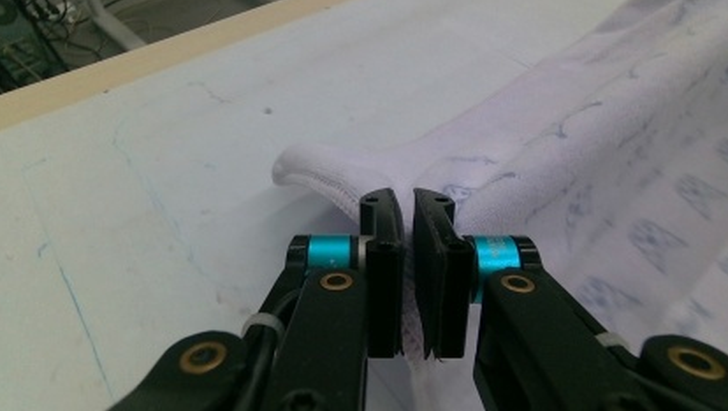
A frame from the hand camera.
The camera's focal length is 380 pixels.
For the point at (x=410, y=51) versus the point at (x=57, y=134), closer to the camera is the point at (x=57, y=134).
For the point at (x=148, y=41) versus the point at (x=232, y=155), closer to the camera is the point at (x=232, y=155).
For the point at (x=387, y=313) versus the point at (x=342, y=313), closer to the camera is the point at (x=342, y=313).
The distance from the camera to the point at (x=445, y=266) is 82 millimetres.
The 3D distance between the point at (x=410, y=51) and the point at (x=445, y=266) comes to 268 millimetres.
